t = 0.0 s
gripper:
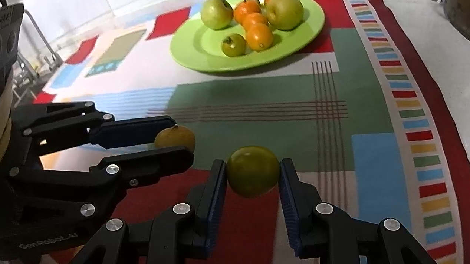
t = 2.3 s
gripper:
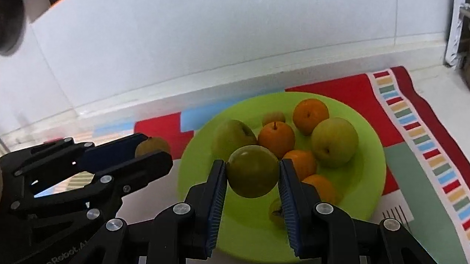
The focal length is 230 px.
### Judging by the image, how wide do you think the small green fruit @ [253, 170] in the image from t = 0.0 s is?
Just about 2.7 cm.

